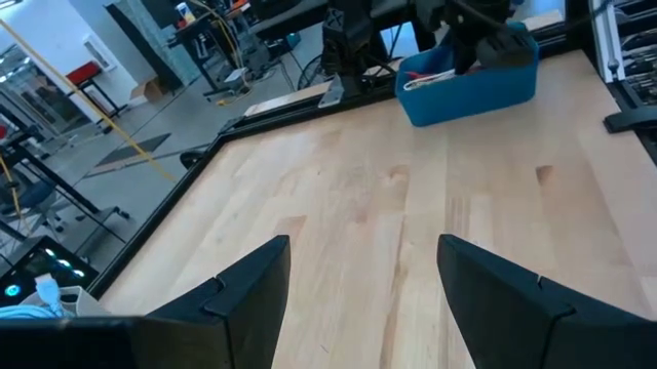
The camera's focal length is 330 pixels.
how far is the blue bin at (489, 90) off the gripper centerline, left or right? The left/right displacement of the blue bin at (489, 90) relative to the tool tip is 0.200 metres right.
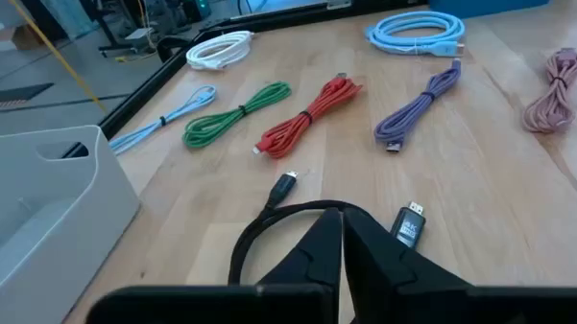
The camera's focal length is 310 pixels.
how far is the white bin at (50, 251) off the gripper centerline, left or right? The left/right displacement of the white bin at (50, 251) relative to the tool tip is 0.186 metres left.
